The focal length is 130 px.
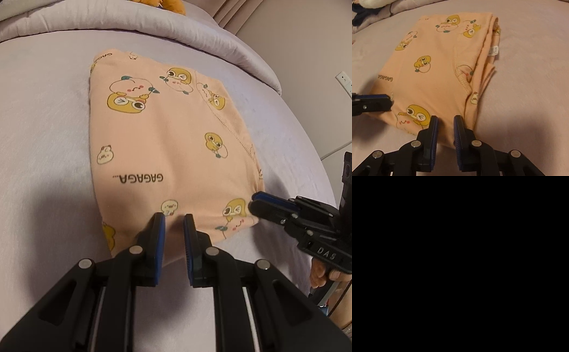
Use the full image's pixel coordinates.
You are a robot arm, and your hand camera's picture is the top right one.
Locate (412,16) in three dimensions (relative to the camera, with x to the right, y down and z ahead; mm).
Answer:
(-148, -231, 341)

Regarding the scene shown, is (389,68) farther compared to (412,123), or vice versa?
(389,68)

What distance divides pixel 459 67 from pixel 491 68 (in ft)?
0.124

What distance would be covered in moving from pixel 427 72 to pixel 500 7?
0.239 m

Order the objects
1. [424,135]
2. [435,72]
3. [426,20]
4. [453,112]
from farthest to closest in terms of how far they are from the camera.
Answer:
[426,20] → [435,72] → [453,112] → [424,135]

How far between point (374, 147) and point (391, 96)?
6.8 cm

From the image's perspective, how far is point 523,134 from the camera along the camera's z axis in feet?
0.318

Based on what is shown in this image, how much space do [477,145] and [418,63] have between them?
0.121 meters

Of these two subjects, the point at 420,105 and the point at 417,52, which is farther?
the point at 417,52

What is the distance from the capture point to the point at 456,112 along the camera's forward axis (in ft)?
0.375

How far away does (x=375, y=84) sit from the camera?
0.539ft

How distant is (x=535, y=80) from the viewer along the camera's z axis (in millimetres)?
123

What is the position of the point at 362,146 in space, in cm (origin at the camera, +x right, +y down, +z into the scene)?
(-12.3, 7.7, 11.5)

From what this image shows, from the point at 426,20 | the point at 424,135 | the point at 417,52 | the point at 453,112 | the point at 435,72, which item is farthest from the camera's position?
the point at 426,20

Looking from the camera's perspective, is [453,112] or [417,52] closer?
[453,112]

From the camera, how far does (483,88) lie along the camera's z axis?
0.427ft

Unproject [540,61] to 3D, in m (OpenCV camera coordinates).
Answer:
(0.101, -0.032, 0.135)

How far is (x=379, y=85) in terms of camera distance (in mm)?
161

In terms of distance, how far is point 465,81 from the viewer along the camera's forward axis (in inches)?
4.75

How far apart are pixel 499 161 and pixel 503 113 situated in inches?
2.10

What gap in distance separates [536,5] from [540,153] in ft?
1.042

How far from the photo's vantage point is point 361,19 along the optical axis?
18.05 inches

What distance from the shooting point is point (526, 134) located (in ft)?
0.316
